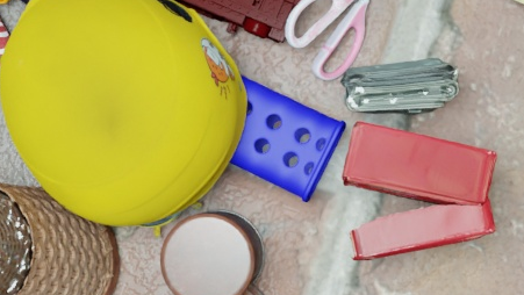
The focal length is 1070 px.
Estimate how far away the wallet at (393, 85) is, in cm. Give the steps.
Opposite edges: (345, 95), (458, 81)
Physical span ≈ 10.3 cm
Span in pixels = √((458 − 345)² + (95 − 81)²) = 114 px
Depth = focal length × physical span / span in pixels = 1070 × 10.3 / 114 = 96.7 cm
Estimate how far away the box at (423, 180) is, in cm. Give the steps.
Opposite edges: (342, 178), (492, 178)
Physical span ≈ 13.4 cm
Span in pixels = 492 − 342 = 150 px
Depth = focal length × physical span / span in pixels = 1070 × 13.4 / 150 = 95.6 cm
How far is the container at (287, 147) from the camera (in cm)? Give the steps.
Opposite edges: (243, 83), (345, 129)
Physical span ≈ 10.6 cm
Span in pixels = √((345 − 243)² + (129 − 83)²) = 112 px
Depth = focal length × physical span / span in pixels = 1070 × 10.6 / 112 = 101.3 cm
